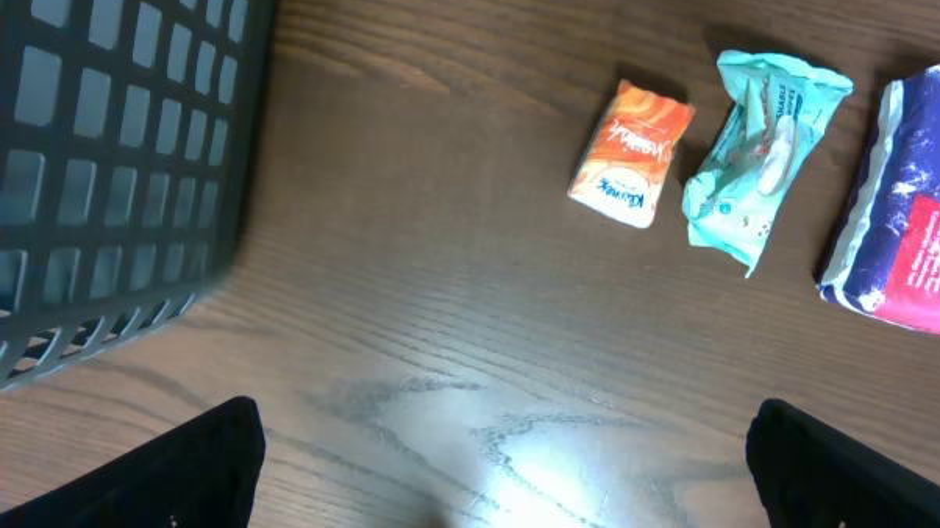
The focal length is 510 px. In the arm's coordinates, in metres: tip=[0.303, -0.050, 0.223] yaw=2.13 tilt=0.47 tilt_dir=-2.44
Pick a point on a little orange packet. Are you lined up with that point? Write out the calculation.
Little orange packet: pixel (619, 181)
Where the gripper would land: (527, 303)
Offset right in the image ≈ 0.051 m
Offset up in the image ≈ 0.073 m
Image right, in the arm's axes = (cos(yaw), sin(yaw)) = (cos(2.13), sin(2.13)) = (-0.531, 0.848)
Image up, in the arm's axes = (-sin(yaw), cos(yaw)) = (-0.848, -0.531)
Move = offset right × image right + offset up × image up = 0.051 × (-0.531, 0.848) + 0.073 × (-0.848, -0.531) = (-0.089, 0.004) m
Target = tip + move = (0.303, -0.050) + (-0.089, 0.004) = (0.214, -0.046) m
Distance to move = √((-0.089)² + 0.004²) = 0.089 m
Lined up (within 0.02 m)? 0.089 ≥ 0.02, so no
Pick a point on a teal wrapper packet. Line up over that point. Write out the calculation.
Teal wrapper packet: pixel (786, 92)
Where the gripper would land: (527, 303)
Offset right in the image ≈ 0.139 m
Offset up in the image ≈ 0.120 m
Image right, in the arm's axes = (cos(yaw), sin(yaw)) = (cos(2.13), sin(2.13)) = (-0.531, 0.848)
Image up, in the arm's axes = (-sin(yaw), cos(yaw)) = (-0.848, -0.531)
Move = offset right × image right + offset up × image up = 0.139 × (-0.531, 0.848) + 0.120 × (-0.848, -0.531) = (-0.176, 0.054) m
Target = tip + move = (0.303, -0.050) + (-0.176, 0.054) = (0.127, 0.004) m
Distance to move = √((-0.176)² + 0.054²) = 0.184 m
Lined up to begin with (within 0.02 m)? 0.184 ≥ 0.02, so no
